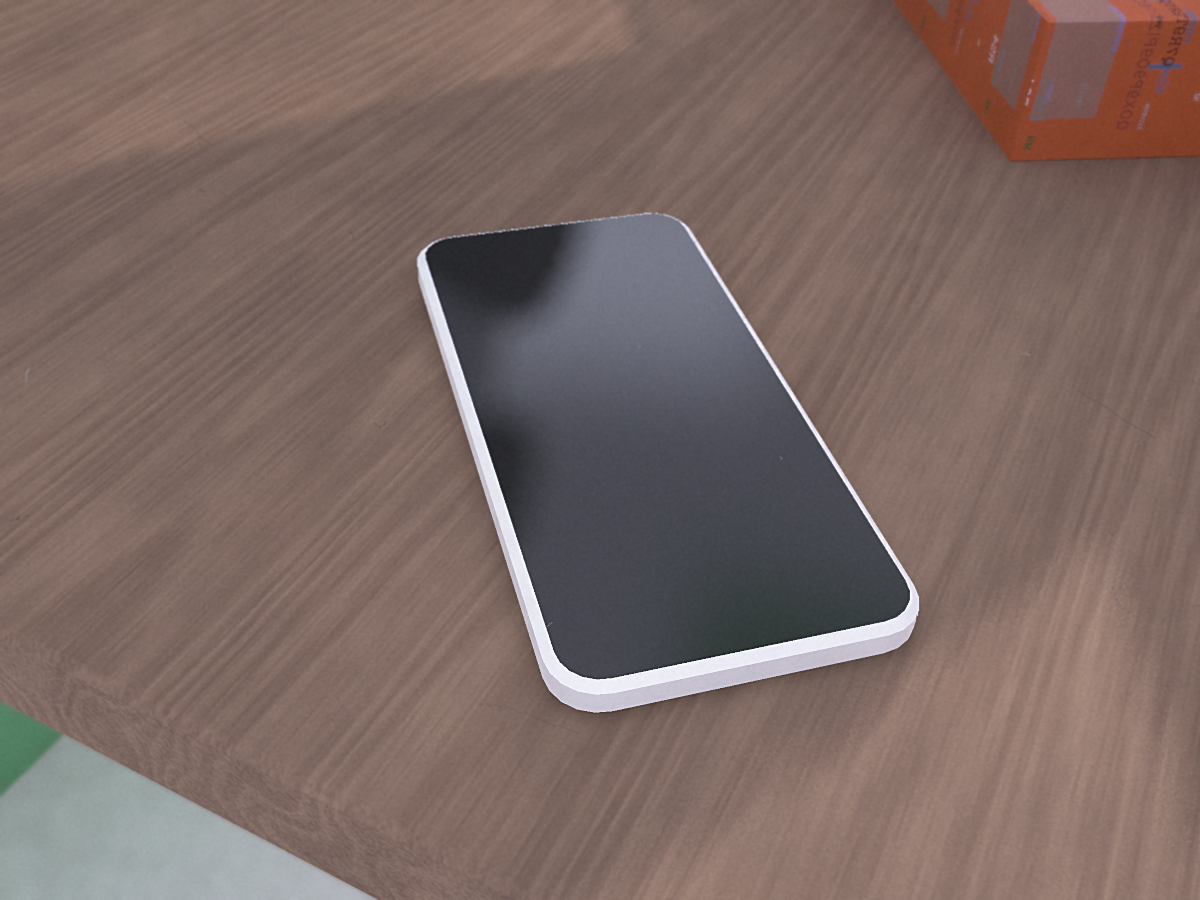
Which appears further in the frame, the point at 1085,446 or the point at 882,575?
the point at 1085,446

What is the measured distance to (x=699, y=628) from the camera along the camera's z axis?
22.2 cm

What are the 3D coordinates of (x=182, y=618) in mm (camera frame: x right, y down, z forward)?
(-77, 31, 230)

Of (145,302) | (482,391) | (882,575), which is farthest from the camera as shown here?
(145,302)

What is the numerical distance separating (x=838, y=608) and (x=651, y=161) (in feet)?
0.59

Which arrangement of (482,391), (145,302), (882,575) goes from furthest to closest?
(145,302)
(482,391)
(882,575)

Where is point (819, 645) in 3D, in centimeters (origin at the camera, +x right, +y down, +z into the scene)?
(3.9, 3.5, 22.1)

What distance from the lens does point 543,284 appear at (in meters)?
0.30

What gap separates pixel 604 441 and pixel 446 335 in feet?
0.17

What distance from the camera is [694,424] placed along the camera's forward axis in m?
0.26

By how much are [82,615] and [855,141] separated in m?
0.26

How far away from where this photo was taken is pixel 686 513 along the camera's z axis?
0.798ft

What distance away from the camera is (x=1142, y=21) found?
1.136ft

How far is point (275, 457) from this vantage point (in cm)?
26.4

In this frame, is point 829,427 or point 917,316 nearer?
point 829,427

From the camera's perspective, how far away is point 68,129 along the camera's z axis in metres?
0.37

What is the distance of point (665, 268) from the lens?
30.8cm

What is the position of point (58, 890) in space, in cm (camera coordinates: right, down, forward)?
(-49.3, 40.1, 114.0)

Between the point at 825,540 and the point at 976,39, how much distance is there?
0.22 m

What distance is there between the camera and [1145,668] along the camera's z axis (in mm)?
229

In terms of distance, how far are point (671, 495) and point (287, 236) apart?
5.58 inches

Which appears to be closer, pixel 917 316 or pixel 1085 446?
pixel 1085 446

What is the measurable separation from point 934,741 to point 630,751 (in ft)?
0.17
